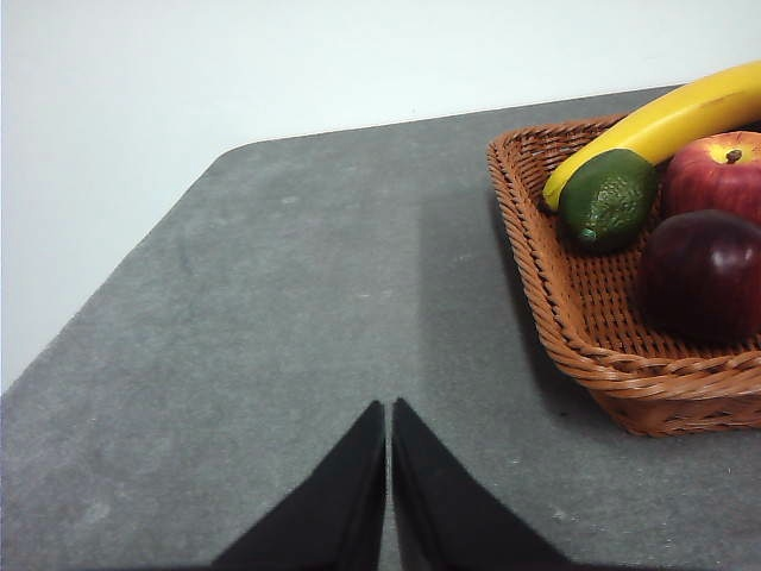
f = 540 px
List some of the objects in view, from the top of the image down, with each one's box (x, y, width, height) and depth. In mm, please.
yellow banana: [543, 59, 218, 152]; 358 mm
brown wicker basket: [488, 115, 273, 320]; 305 mm
red apple: [661, 131, 100, 94]; 296 mm
green avocado: [559, 149, 99, 104]; 328 mm
dark red apple: [636, 209, 125, 132]; 249 mm

